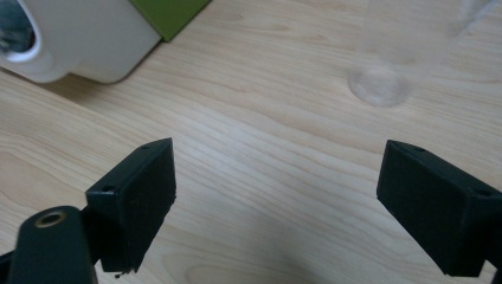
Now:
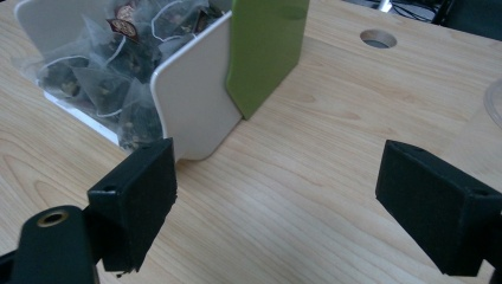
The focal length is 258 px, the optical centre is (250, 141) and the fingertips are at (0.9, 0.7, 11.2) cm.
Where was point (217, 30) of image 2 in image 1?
out of view
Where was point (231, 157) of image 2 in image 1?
[150, 77]
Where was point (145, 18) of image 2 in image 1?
out of view
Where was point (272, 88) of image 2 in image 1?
[197, 10]
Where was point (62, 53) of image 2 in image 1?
out of view
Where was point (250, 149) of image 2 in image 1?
[171, 68]
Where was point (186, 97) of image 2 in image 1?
out of view
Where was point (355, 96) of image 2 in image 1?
[285, 10]
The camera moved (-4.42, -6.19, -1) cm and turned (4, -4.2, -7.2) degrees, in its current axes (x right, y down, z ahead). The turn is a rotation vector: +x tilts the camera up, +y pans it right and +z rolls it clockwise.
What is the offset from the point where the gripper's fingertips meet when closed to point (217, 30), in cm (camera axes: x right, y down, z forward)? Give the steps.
Same point in image 1: out of view, so can't triangulate
Estimated depth: about 15.7 cm
Right of the camera = (x - centre x) * depth / focal length = (217 - 250) * 15.7 / 258 = -2.0 cm
Down from the camera = (y - centre y) * depth / focal length = (30 - 141) * 15.7 / 258 = -6.8 cm
Offset = (right, down, depth) - fingertips = (-2.0, -6.8, 15.7) - (0.9, 0.7, 11.2) = (-2.9, -7.5, 4.5) cm
Between the fingers? no
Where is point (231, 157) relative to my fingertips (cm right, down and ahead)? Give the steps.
Same point in image 1: (150, 77)
Lens distortion: small
Corrected for the turn = (150, 77) rotated by (-4, 4.2, 7.2) degrees = (180, 87)
Disparity in y = 87 - 157 = -70 px
Pixels from centre = 87 - 141 = -54 px
Depth = (focal length * move down - pixels from centre * move ahead) / disparity = (258 * (-6.19) - (-54) * (-1)) / (-70) = (-1597.02 - 54) / (-70) = -1651.02 / (-70) = 23.6 cm
Right of the camera = (x - centre x) * depth / focal length = (231 - 250) * 23.6 / 258 = -1.7 cm
Down from the camera = (y - centre y) * depth / focal length = (157 - 141) * 23.6 / 258 = 1.5 cm
Offset = (right, down, depth) - fingertips = (-1.7, 1.5, 23.6) - (0.9, 0.7, 11.2) = (-2.6, 0.8, 12.4) cm
Between the fingers? no
